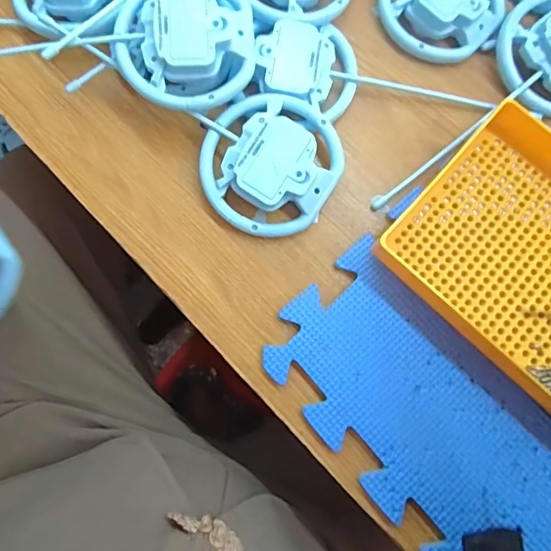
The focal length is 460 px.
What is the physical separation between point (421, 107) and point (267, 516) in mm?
334

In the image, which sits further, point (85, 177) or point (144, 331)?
point (144, 331)

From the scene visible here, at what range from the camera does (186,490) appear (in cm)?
33.7

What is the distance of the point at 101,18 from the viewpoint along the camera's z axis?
0.303m

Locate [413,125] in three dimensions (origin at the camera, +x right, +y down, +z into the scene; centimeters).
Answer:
(11.2, -12.3, 36.0)

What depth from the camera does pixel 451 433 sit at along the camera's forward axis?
1.068 feet

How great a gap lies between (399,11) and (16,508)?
1.545 feet

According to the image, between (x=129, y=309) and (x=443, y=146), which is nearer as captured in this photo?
(x=443, y=146)

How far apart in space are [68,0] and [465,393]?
1.356 ft

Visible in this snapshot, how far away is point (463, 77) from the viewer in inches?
14.55

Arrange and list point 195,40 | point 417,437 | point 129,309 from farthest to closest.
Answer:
point 129,309
point 417,437
point 195,40

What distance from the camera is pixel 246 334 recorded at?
0.330 metres

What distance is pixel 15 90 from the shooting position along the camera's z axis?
13.25 inches

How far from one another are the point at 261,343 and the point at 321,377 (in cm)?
4.7

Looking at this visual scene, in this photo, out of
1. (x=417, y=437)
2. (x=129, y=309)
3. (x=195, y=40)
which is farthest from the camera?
(x=129, y=309)

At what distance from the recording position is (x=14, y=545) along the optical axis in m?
0.304

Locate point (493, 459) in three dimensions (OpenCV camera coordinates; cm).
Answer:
(14.4, 11.8, 32.6)

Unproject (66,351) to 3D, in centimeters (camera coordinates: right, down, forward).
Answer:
(-19.1, 6.7, 42.3)

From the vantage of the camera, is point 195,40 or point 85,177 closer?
point 195,40

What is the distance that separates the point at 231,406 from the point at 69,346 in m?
0.190

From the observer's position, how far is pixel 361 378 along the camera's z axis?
1.061 feet

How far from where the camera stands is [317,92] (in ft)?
1.101
